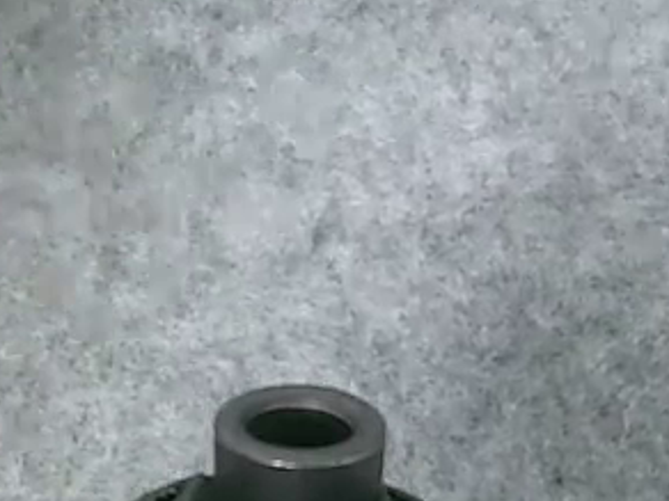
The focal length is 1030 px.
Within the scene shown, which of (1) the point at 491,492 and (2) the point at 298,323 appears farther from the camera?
(2) the point at 298,323

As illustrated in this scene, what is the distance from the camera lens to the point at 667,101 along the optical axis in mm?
263

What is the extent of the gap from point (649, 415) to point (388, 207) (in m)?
0.081

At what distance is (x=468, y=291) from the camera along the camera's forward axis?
0.815 feet

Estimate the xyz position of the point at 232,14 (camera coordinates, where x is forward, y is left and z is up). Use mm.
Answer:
(289, 28, 64)

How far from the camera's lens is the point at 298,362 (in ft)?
0.807

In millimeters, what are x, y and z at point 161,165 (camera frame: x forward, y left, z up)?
(272, 45, 22)

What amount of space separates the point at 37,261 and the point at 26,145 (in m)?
0.035

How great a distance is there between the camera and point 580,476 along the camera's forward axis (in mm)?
227

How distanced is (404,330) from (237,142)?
6.8cm

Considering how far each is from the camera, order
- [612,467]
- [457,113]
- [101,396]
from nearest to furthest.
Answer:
[612,467], [101,396], [457,113]

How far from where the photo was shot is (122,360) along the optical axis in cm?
25.1

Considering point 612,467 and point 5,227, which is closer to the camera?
point 612,467

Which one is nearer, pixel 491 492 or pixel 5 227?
pixel 491 492

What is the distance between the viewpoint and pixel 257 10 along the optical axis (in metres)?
0.288

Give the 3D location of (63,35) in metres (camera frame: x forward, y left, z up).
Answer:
(0.293, 0.075, 0.059)

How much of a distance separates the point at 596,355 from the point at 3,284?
14.8cm

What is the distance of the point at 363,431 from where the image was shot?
0.401ft

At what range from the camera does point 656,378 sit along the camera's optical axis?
0.235 meters

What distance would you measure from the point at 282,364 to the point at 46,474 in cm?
6.1

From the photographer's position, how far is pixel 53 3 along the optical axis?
298mm

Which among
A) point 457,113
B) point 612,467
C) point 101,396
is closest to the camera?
point 612,467

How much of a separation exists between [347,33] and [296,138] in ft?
0.110
